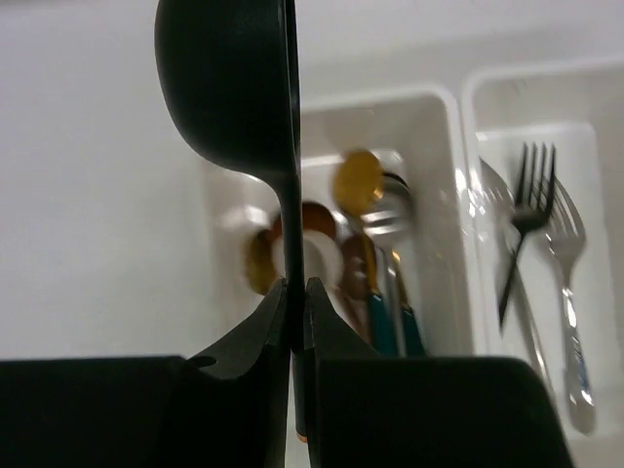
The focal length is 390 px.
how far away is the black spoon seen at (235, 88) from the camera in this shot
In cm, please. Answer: 9.4 centimeters
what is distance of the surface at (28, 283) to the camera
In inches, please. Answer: 11.8 inches
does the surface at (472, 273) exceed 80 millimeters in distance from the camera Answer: yes
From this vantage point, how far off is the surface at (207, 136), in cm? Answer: 10.1 centimeters
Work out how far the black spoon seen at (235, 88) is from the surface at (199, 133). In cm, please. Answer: 1.6 centimeters
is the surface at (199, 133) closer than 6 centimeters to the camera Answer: no
